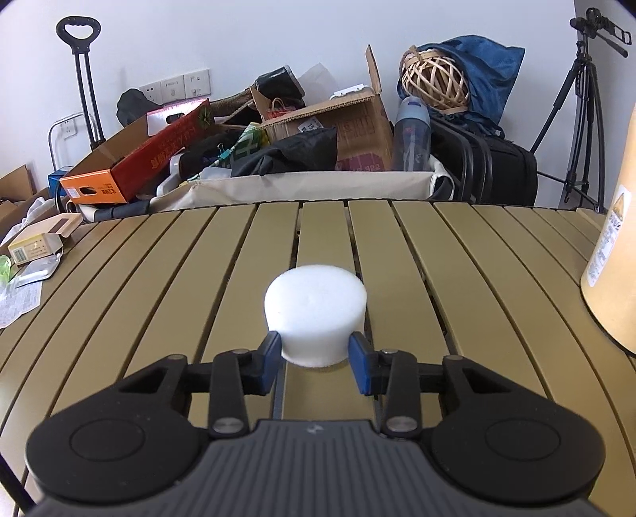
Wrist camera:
(1) what depth is the white foam cylinder at
A) 152 mm
B) 481 mm
C) 271 mm
Solution: A
(2) what depth is the slatted olive table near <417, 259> at
A) 278 mm
B) 1089 mm
C) 2156 mm
D) 550 mm
Solution: A
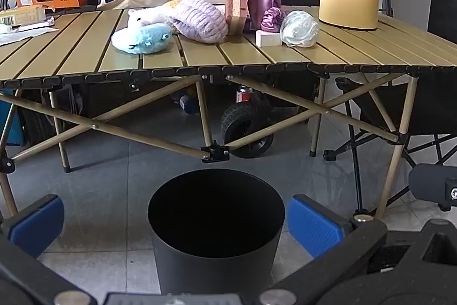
(3) what depth is the small white block near <267, 38> at
A) 1174 mm
B) 537 mm
C) 246 mm
Solution: B
(4) what depth is the lilac knitted hat at
A) 530 mm
B) 817 mm
Solution: A
